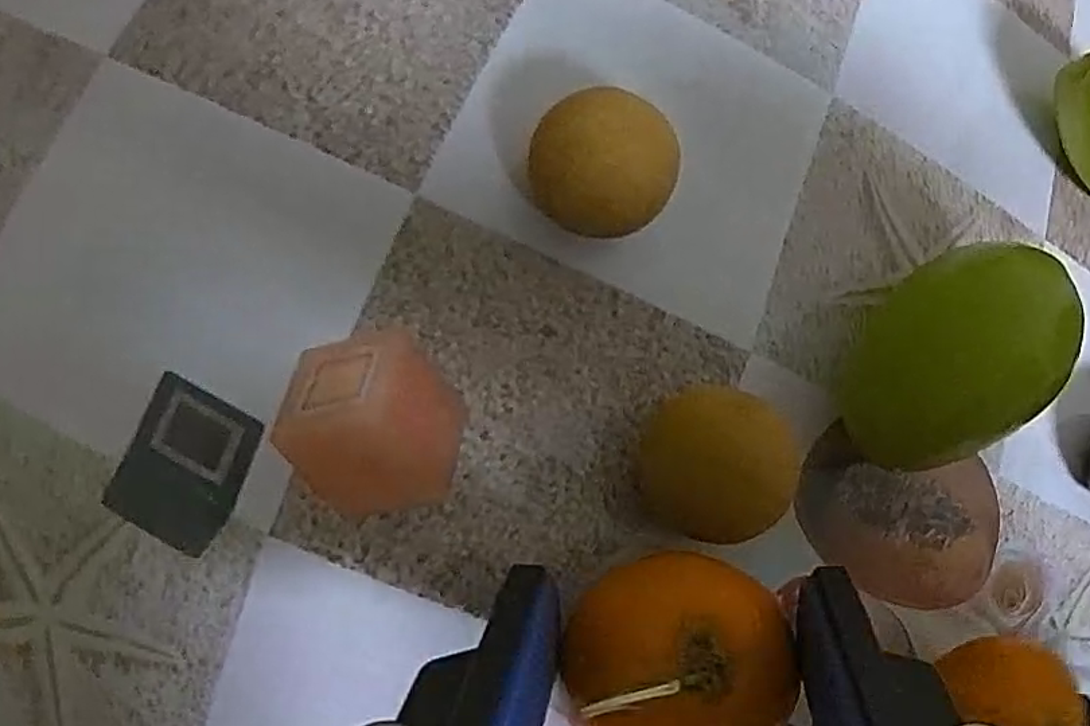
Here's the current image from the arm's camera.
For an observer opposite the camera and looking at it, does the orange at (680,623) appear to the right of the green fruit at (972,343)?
Yes
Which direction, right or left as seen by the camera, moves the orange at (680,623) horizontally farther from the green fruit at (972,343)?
Left
